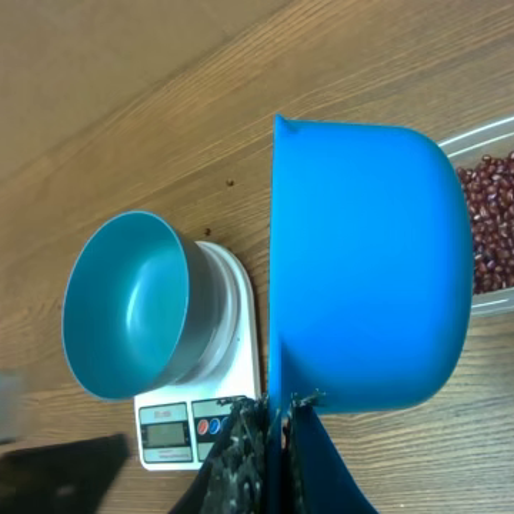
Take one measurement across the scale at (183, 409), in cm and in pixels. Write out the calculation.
Physical size ≈ 20.4 cm
Edge pixels: (167, 469), (246, 275)
Apparent size = sqrt((246 - 167)^2 + (469 - 275)^2) = 209 px
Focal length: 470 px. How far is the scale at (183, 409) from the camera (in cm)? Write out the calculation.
Depth = focal length * physical size / apparent size = 470 * 20.4 / 209 = 45.9 cm
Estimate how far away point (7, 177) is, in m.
0.784
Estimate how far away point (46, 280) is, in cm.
65.3
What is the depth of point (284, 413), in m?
0.084
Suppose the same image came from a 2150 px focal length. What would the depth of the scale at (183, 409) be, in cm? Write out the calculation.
Depth = focal length * physical size / apparent size = 2150 * 20.4 / 209 = 209.9 cm
